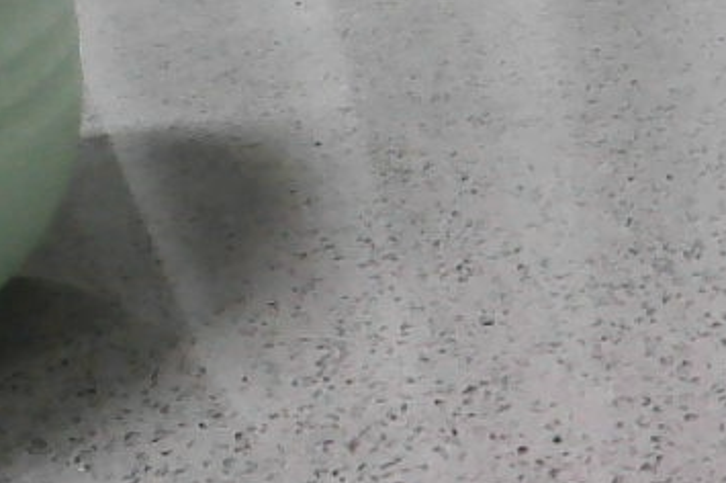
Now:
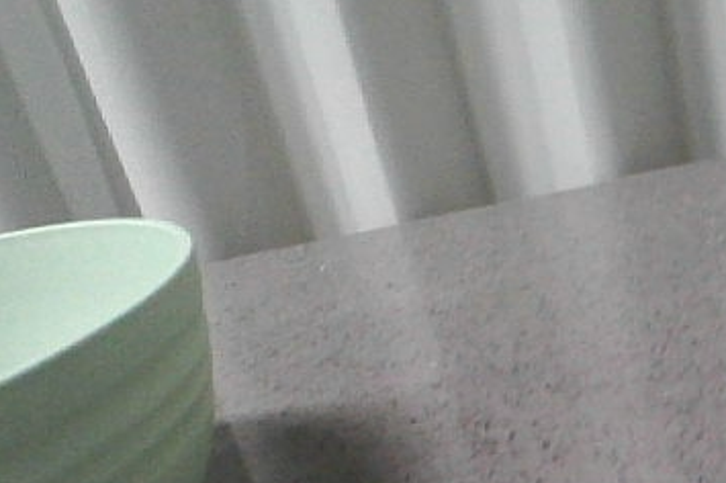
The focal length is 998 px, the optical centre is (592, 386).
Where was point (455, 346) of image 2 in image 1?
[368, 71]
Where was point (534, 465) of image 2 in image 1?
[450, 197]
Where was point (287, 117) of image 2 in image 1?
out of view
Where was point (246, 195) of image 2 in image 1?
out of view
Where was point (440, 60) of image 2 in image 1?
out of view
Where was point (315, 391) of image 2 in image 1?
[209, 108]
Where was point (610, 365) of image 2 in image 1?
[539, 100]
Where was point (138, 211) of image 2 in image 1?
out of view
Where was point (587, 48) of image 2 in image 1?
out of view
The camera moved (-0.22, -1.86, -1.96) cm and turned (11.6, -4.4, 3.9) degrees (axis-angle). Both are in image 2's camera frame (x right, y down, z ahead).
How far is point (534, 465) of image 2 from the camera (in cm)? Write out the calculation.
Match in image 1: (450, 197)
Lens distortion: small
Corrected for the turn = (450, 197) rotated by (-11.6, 4.4, -3.9) degrees = (524, 409)
Shift in y = 409 - 465 = -56 px
Pixels from centre = 409 - 386 = 23 px
Depth = (focal length * move down - pixels from centre * move ahead) / shift = (998 * (-1.86) - 23 * (-1.96)) / (-56) = (-1856.28 - (-45.08)) / (-56) = -1811.2 / (-56) = 32.3 cm
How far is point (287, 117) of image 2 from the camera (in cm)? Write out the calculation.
Match in image 1: out of view, so can't triangulate
Depth by eye ≈ 65.1 cm
